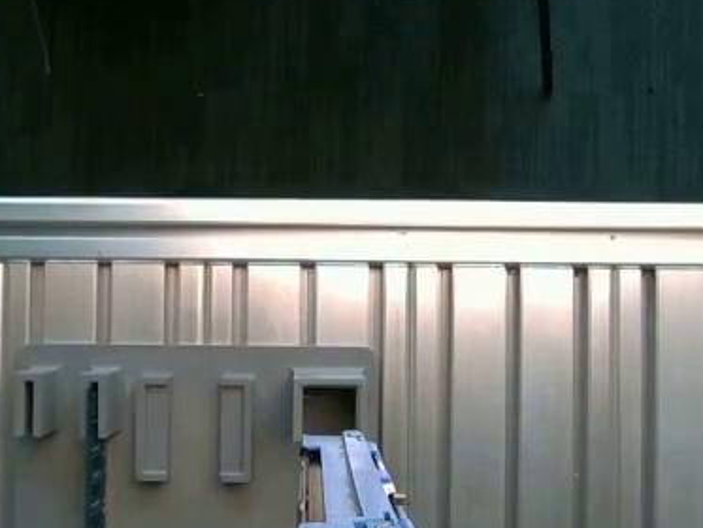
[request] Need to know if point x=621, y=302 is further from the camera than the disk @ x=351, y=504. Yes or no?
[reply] Yes.
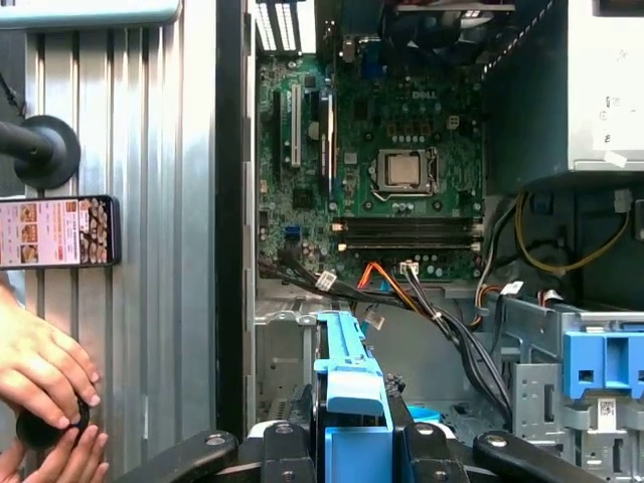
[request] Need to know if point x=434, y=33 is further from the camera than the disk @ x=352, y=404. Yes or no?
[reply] Yes.
